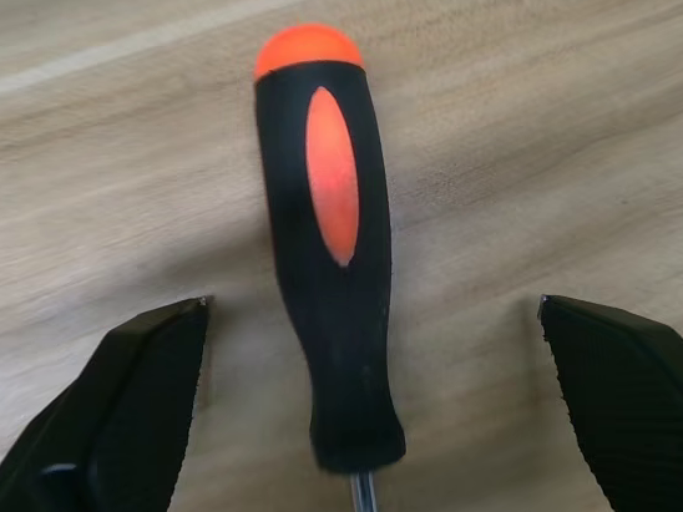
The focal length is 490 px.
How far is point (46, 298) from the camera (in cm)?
10.5
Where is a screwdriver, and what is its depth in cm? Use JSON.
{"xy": [325, 265], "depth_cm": 9.4}
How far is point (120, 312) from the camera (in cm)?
10.6
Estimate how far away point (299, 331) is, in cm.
9.8
